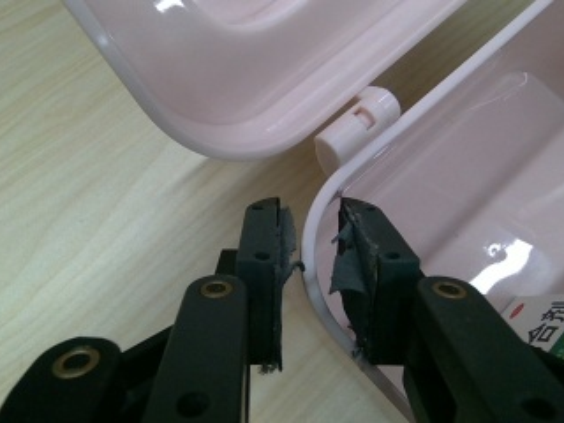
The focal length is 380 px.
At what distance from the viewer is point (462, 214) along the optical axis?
22.0cm

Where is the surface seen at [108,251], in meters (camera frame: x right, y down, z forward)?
(-0.094, 0.021, 0.205)

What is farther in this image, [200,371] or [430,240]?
[430,240]

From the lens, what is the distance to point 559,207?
8.79 inches

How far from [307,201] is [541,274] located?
0.137 metres

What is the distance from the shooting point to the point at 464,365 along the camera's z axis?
2.19 inches

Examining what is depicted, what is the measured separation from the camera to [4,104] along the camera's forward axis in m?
0.221

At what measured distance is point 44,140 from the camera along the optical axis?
21.7 centimetres

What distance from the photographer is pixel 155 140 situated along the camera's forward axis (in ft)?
0.722

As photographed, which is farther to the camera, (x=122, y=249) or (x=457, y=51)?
(x=457, y=51)

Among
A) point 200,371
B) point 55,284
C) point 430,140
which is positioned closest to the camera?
point 200,371

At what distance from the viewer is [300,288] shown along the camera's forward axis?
20.4 cm

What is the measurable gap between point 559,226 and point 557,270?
2.6 centimetres

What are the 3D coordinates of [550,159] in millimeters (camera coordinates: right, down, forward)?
(161, -31, 230)

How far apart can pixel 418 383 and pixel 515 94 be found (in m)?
0.227

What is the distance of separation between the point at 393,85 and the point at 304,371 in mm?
174

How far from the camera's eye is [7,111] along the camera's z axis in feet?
0.722

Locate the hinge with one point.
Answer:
(356,124)
